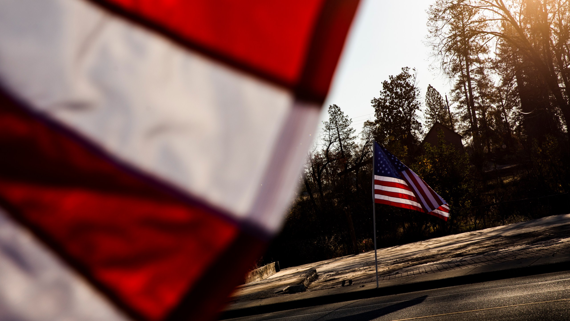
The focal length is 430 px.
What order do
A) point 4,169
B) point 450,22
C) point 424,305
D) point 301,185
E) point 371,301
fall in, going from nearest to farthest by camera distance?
point 4,169, point 424,305, point 371,301, point 450,22, point 301,185

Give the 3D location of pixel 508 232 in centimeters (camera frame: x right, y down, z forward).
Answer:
(897, 287, 1717)

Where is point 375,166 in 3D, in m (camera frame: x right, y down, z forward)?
(2.16, 0.14, 10.20)

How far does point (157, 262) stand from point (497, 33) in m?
25.0

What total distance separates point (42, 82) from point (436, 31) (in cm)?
2494

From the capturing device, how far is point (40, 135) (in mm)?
544

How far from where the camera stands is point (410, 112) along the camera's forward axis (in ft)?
139

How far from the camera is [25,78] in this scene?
0.54 meters

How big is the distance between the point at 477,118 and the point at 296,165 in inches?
1929

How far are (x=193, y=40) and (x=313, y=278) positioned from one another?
1563 centimetres

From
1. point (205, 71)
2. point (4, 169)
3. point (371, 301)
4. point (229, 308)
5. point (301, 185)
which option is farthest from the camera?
point (301, 185)

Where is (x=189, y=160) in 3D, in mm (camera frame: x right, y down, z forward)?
(-137, 0, 613)

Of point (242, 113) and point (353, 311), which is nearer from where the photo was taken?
point (242, 113)

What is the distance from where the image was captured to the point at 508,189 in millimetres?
29016

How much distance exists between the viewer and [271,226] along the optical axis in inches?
24.8

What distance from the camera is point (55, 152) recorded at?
1.80 feet

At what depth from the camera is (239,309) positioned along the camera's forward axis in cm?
1105

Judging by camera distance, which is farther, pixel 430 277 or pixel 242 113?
pixel 430 277

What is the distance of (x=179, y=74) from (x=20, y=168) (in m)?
0.24

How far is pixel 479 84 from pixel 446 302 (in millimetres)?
40951

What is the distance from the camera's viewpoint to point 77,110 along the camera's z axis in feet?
1.84

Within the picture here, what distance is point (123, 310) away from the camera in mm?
583
